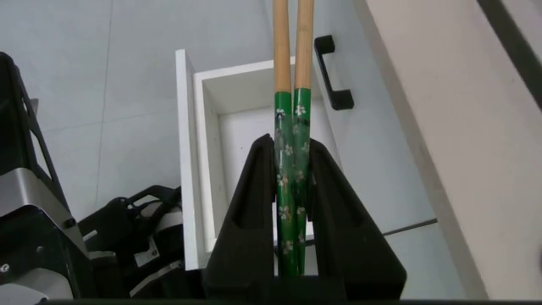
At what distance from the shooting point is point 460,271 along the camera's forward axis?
0.133 metres

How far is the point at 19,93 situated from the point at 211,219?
30.1cm

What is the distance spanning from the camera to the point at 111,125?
41.23 inches

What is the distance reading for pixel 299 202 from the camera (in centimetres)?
10.2

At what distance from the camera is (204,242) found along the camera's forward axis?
40.0 centimetres

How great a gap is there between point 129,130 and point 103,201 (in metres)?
0.266

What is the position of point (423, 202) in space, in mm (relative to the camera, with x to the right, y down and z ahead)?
(105, 33, 184)

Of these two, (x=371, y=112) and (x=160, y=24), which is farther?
(x=160, y=24)

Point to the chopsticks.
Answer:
(288, 85)

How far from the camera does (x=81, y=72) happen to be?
1156mm

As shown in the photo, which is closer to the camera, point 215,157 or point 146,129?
point 215,157

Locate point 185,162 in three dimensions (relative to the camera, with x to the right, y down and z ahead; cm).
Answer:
(-12.3, 1.3, 41.5)

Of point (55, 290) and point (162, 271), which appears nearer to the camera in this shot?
point (55, 290)

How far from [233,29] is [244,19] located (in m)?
0.064

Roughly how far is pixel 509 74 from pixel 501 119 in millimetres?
32

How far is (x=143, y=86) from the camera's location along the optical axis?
1086 mm

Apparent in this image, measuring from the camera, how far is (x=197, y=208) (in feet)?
1.335

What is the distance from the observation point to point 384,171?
9.46 inches
